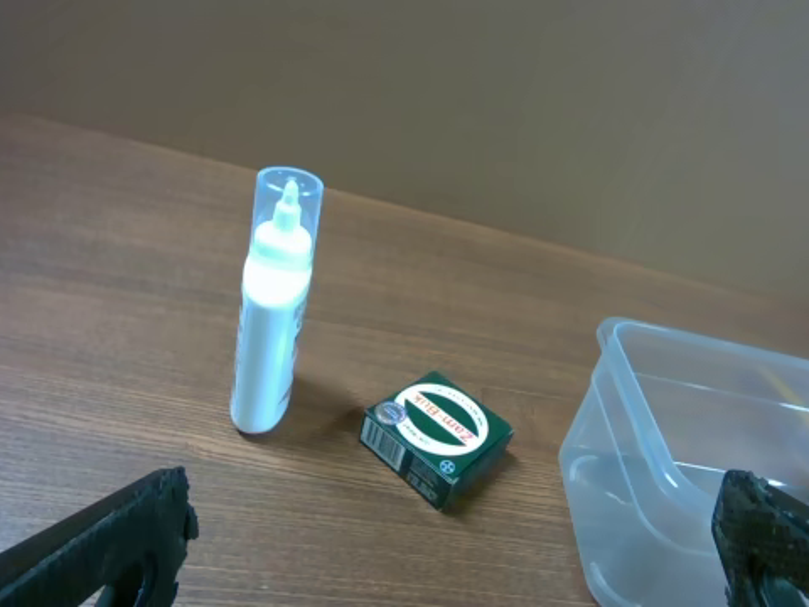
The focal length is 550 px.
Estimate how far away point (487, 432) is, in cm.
31.1
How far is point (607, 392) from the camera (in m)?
0.290
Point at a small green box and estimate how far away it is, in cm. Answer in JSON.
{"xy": [433, 435], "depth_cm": 29.7}
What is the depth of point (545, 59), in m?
0.530
